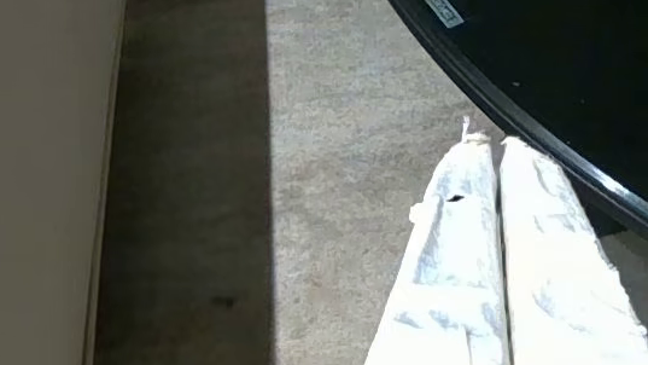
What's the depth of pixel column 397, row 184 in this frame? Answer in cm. 85.9
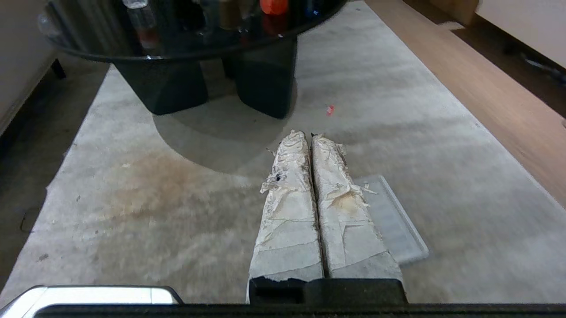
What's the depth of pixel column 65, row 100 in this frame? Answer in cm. 127.6
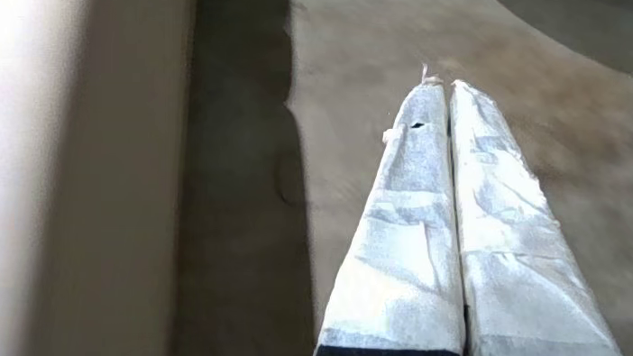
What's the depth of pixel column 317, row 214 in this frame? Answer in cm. 79.2
